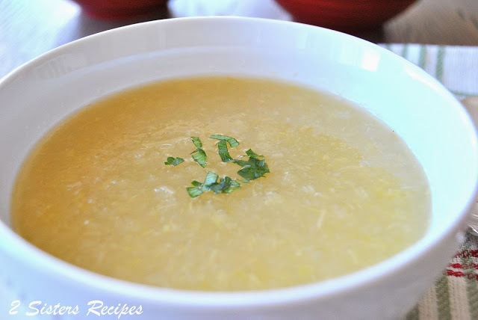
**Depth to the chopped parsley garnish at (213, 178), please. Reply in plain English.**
The camera sees the chopped parsley garnish at (213, 178) at a depth of 23.0 centimetres.

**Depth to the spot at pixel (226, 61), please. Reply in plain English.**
The camera sees the spot at pixel (226, 61) at a depth of 28.6 centimetres.

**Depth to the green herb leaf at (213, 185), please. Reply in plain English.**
The camera sees the green herb leaf at (213, 185) at a depth of 22.6 centimetres.

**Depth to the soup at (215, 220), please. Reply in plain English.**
The camera sees the soup at (215, 220) at a depth of 21.4 centimetres.

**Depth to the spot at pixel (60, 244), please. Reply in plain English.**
The camera sees the spot at pixel (60, 244) at a depth of 21.0 centimetres.

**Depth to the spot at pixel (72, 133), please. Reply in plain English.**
The camera sees the spot at pixel (72, 133) at a depth of 25.5 centimetres.

